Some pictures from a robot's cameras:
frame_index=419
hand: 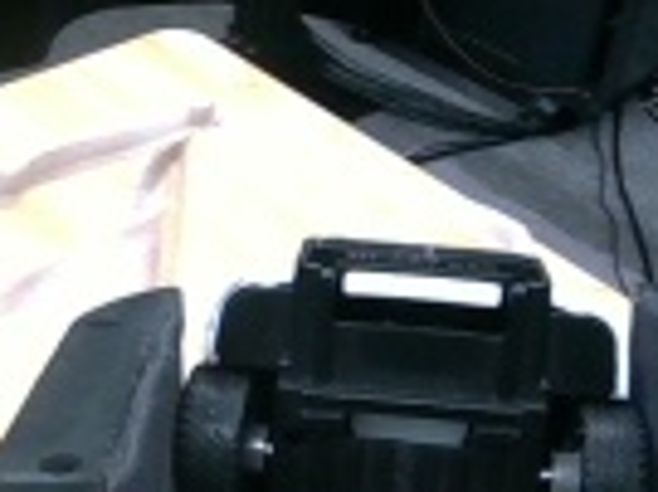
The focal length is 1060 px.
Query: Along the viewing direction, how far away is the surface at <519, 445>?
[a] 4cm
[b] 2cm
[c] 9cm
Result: c
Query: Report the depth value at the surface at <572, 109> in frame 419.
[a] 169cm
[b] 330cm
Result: a
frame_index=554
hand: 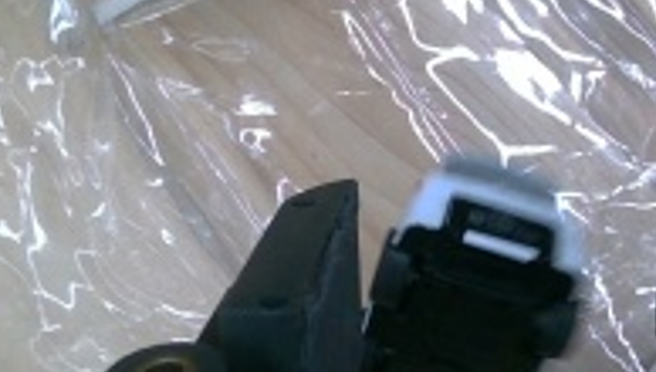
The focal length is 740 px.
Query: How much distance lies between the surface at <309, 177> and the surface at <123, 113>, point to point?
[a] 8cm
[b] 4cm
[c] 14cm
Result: a
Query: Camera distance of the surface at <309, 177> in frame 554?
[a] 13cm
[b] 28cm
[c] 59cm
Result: b
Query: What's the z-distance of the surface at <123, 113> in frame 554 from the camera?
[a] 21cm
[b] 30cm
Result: b
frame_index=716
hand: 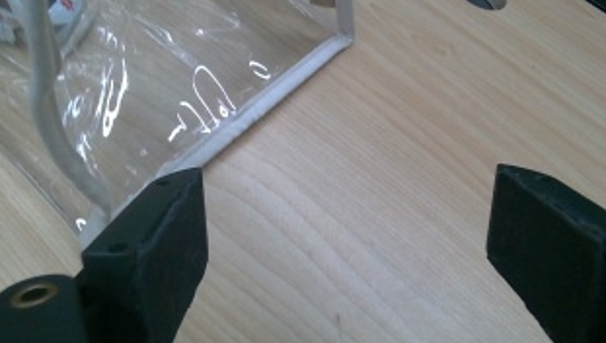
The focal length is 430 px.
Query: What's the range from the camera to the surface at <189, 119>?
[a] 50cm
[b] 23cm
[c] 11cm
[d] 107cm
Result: b
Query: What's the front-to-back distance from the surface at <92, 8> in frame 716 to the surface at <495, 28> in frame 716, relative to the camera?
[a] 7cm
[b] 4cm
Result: a
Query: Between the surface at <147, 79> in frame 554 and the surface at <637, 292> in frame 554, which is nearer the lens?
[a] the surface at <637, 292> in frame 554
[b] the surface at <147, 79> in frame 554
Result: a
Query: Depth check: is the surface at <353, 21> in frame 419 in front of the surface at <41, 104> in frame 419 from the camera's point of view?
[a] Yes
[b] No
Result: b
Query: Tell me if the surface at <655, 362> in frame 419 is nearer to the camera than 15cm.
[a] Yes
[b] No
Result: a
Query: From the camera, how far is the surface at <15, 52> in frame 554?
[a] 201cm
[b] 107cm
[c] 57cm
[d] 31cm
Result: d
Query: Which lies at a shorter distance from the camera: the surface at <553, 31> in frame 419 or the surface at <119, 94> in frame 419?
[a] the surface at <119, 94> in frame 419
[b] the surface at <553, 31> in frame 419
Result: a
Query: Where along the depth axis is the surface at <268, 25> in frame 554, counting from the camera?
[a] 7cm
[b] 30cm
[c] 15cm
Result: b
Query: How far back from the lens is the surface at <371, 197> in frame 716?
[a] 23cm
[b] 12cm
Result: a
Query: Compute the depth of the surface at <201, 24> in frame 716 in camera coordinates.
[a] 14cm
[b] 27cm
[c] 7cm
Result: b
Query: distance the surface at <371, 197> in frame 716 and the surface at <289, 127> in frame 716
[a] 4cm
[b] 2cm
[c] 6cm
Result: c
